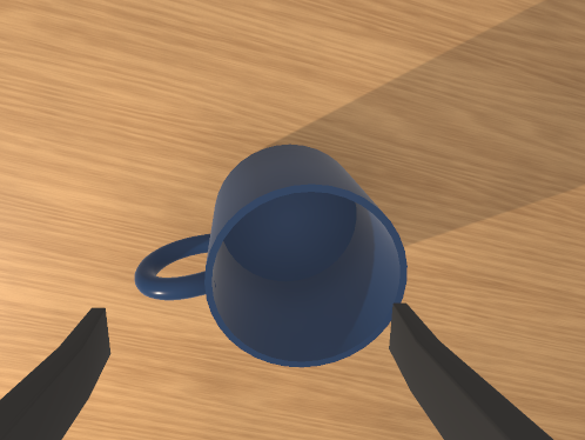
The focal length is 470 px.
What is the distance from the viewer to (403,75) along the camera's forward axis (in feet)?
0.811

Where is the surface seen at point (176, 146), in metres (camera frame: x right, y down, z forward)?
(-0.062, -0.039, 0.246)

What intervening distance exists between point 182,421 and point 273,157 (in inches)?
7.59

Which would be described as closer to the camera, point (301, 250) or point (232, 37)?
point (232, 37)

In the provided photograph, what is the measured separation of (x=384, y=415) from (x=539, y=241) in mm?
149

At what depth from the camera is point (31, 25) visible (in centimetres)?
21.9

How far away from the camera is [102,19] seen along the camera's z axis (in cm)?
22.2

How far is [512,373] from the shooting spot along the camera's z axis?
0.321 m

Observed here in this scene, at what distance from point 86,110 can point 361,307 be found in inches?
6.66

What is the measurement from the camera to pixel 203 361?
0.963ft

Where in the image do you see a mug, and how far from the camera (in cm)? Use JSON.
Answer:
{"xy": [290, 260], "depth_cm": 27.2}

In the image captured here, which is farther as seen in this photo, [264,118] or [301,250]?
[301,250]

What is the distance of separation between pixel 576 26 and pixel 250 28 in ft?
0.540

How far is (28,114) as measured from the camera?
232 millimetres

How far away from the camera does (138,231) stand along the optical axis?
0.852 feet

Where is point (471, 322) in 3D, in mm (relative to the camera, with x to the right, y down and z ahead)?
(112, 64, 304)

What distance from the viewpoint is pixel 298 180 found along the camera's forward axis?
0.604ft
